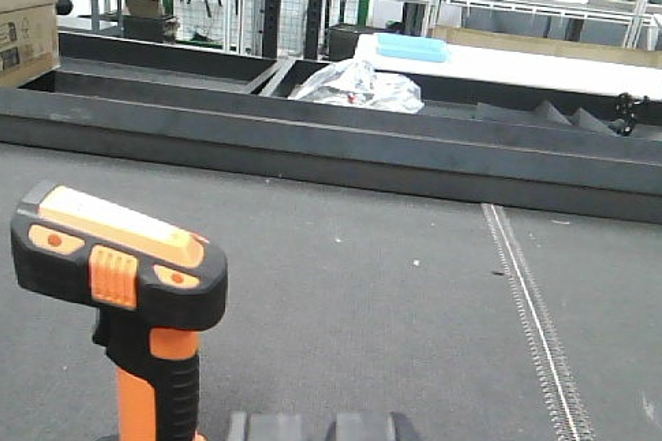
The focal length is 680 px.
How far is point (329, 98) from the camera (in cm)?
156.8
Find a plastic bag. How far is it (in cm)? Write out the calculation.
Pixel: (350, 82)
Edge pixels: (309, 78), (419, 90)
Apparent size = √((419 − 309)² + (90 − 78)²) = 111 px
Real size ≈ 27.0 cm
Distance from the camera = focal length × real size ÷ apparent size = 680 × 27.0 ÷ 111 = 165.4 cm
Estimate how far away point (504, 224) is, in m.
0.850
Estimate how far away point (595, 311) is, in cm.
67.3
